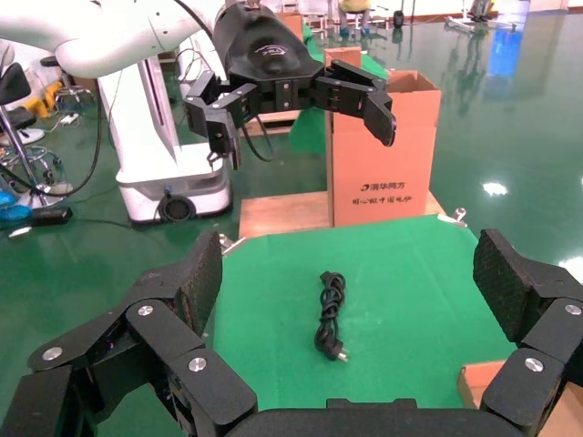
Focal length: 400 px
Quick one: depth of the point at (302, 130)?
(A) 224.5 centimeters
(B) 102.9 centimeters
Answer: A
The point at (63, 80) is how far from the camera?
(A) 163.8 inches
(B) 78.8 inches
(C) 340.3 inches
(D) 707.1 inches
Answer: A
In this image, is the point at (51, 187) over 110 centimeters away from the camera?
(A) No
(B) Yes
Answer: B
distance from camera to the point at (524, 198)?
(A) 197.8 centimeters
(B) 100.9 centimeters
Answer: A
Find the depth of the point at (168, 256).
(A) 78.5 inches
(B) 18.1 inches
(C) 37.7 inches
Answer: A
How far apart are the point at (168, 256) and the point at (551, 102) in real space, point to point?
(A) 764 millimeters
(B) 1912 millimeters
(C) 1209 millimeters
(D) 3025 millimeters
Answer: D
